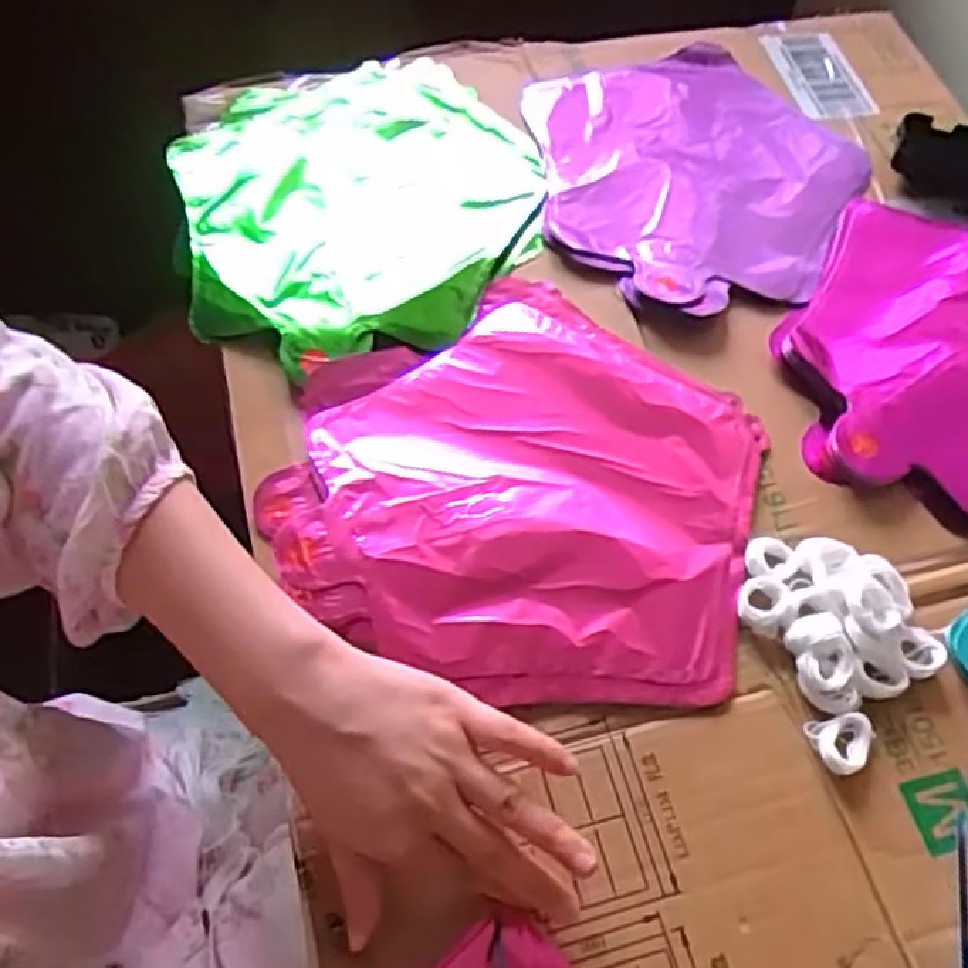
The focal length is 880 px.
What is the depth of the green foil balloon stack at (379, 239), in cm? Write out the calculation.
Opposite edges: (170, 175), (545, 175)
True size ≈ 25.0 cm
Size in the image = 545 - 170 = 375 px
Depth = focal length · true size / size in the image = 880 · 25.0 / 375 = 58.7 cm
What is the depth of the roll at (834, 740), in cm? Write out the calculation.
Opposite edges: (804, 734), (875, 734)
True size ≈ 3.4 cm
Size in the image = 875 - 804 = 71 px
Depth = focal length · true size / size in the image = 880 · 3.4 / 71 = 42.1 cm
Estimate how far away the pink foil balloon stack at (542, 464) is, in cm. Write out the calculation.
Opposite edges: (255, 493), (758, 489)
True size ≈ 27.5 cm
Size in the image = √((758 - 255)² + (493 - 489)²) = 503 px
Depth = focal length · true size / size in the image = 880 · 27.5 / 503 = 48.1 cm
